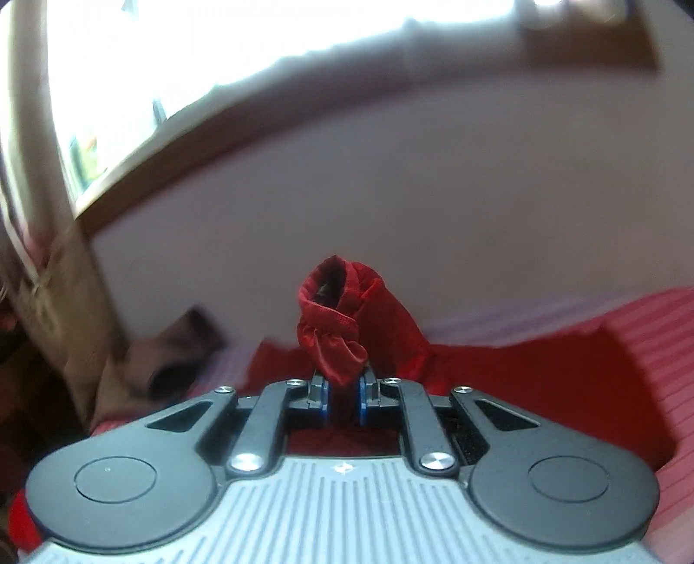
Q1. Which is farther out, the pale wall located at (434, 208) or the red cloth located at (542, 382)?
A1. pale wall

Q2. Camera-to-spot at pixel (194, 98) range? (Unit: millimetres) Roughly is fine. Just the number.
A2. 476

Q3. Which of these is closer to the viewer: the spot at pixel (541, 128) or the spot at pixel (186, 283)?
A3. spot at pixel (541, 128)

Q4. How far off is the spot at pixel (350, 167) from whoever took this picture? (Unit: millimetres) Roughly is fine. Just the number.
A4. 433

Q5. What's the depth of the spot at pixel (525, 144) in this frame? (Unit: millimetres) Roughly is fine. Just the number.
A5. 349

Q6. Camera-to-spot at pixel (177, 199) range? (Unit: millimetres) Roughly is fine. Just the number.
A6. 533

